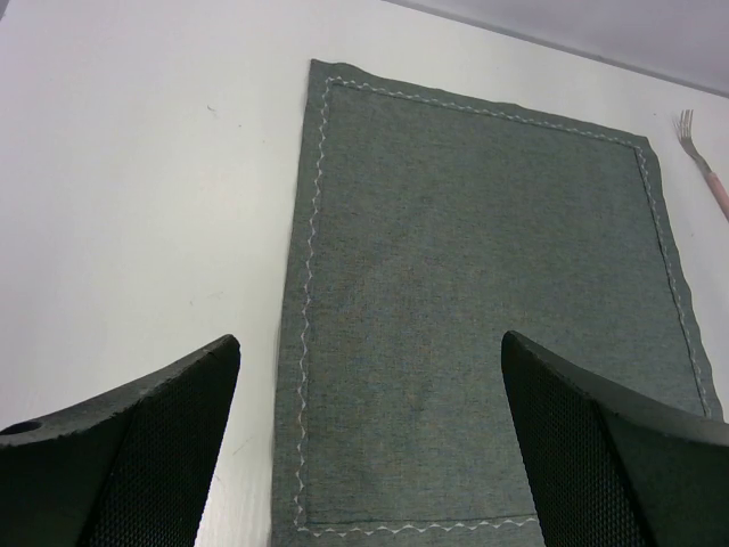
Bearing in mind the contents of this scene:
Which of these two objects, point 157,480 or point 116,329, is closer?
point 157,480

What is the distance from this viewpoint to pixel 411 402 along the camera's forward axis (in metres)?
0.405

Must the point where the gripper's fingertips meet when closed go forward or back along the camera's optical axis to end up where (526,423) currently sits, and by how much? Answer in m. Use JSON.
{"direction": "back", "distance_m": 0.029}

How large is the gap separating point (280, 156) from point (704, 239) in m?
0.560

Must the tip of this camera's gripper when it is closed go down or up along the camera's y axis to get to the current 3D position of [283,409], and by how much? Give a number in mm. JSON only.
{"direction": "down", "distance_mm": 93}

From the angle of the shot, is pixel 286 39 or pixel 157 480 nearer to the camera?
pixel 157 480

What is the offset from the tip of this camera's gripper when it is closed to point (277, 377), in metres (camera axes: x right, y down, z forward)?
(-0.078, 0.068, 0.231)

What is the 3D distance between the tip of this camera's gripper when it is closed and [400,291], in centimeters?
29.2

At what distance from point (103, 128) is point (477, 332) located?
40.7cm

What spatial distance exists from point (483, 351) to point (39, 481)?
41.6 cm

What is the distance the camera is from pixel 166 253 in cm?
38.9

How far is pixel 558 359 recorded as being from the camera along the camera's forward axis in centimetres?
11.0

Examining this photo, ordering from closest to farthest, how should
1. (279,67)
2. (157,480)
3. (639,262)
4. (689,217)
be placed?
(157,480)
(279,67)
(639,262)
(689,217)

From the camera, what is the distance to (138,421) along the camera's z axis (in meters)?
0.083

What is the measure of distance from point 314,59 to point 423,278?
11.07 inches

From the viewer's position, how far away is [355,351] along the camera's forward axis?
0.407 m

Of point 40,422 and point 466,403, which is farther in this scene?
point 466,403

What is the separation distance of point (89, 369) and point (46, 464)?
335 mm

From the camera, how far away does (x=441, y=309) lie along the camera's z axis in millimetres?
445

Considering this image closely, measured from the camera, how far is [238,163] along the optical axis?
43.9 centimetres

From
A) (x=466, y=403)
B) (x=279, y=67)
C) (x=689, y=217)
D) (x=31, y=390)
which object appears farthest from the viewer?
(x=689, y=217)

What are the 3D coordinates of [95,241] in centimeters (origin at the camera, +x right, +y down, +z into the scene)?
(-23.4, -3.0, 37.6)

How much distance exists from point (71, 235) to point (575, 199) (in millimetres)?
537

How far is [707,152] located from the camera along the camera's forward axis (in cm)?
65.8

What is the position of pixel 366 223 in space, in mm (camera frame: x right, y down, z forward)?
(-5, -53, 454)

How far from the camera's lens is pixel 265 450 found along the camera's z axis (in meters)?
0.360

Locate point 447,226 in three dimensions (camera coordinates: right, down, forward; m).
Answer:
(0.082, -0.054, 0.479)
